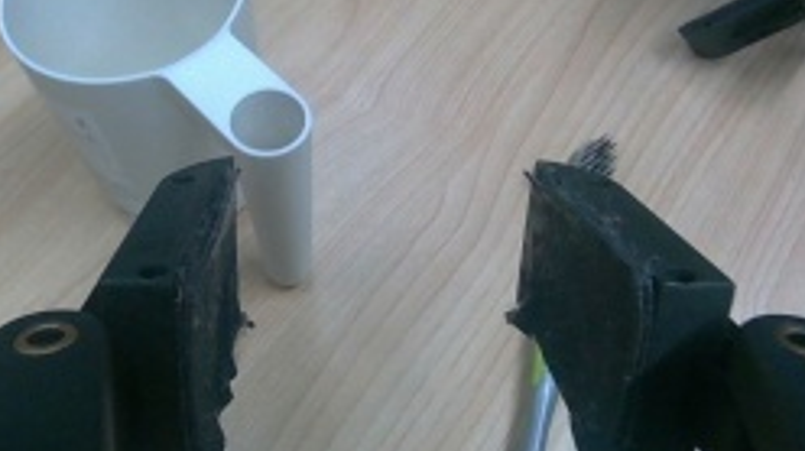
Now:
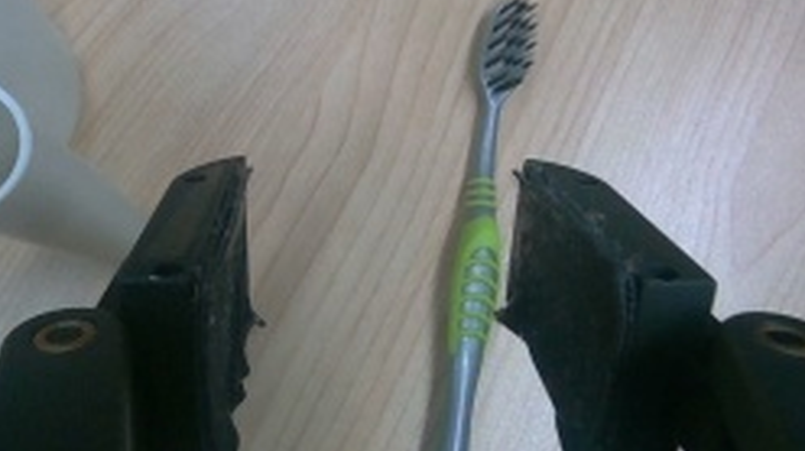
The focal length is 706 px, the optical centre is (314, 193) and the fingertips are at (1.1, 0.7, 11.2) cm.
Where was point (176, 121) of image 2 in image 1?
[335, 191]
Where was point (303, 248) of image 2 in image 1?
[421, 295]
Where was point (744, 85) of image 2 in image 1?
[777, 230]
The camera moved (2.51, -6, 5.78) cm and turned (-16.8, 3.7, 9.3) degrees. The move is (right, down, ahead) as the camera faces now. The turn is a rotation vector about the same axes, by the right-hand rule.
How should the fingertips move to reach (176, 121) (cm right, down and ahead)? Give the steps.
In image 1: (335, 191)
Lens distortion: small
Corrected for the turn = (335, 191) rotated by (16.8, -3.7, -9.3) degrees = (271, -21)
Parallax in y = -21 - 121 = -142 px
Pixels from centre = -21 - 193 = -214 px
Depth = (focal length · move down - pixels from centre · move ahead) / parallax = (706 · (-6) - (-214) · 5.78) / (-142) = (-4236 - (-1236.92)) / (-142) = -2999.08 / (-142) = 21.1 cm
Right of the camera = (x - centre x) · depth / focal length = (176 - 314) · 21.1 / 706 = -4.1 cm
Down from the camera = (y - centre y) · depth / focal length = (121 - 193) · 21.1 / 706 = -2.2 cm
Offset = (right, down, depth) - fingertips = (-4.1, -2.2, 21.1) - (1.1, 0.7, 11.2) = (-5.2, -2.9, 9.9) cm
Between the fingers? no
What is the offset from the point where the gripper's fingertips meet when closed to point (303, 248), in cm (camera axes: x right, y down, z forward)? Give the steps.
In image 1: (421, 295)
Lens distortion: small
Corrected for the turn = (421, 295) rotated by (16.8, -3.7, -9.3) degrees = (373, 72)
Parallax in y = 72 - 248 = -176 px
Pixels from centre = 72 - 193 = -121 px
Depth = (focal length · move down - pixels from centre · move ahead) / parallax = (706 · (-6) - (-121) · 5.78) / (-176) = (-4236 - (-699.38)) / (-176) = -3536.62 / (-176) = 20.1 cm
Right of the camera = (x - centre x) · depth / focal length = (303 - 314) · 20.1 / 706 = -0.3 cm
Down from the camera = (y - centre y) · depth / focal length = (248 - 193) · 20.1 / 706 = 1.6 cm
Offset = (right, down, depth) - fingertips = (-0.3, 1.6, 20.1) - (1.1, 0.7, 11.2) = (-1.4, 0.9, 8.9) cm
Between the fingers? no
